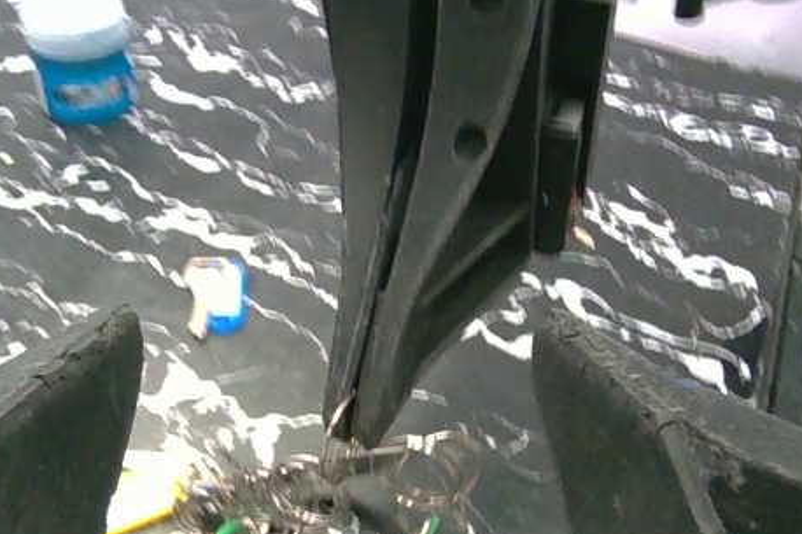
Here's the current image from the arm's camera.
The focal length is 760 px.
Suppose a toy car drives from the blue tin at pixel [74, 14] straight to the photo's left side. Does it have to cross the middle of the photo?
no
Would the test x > width / 2 evaluate to true for the blue tin at pixel [74, 14]?
no
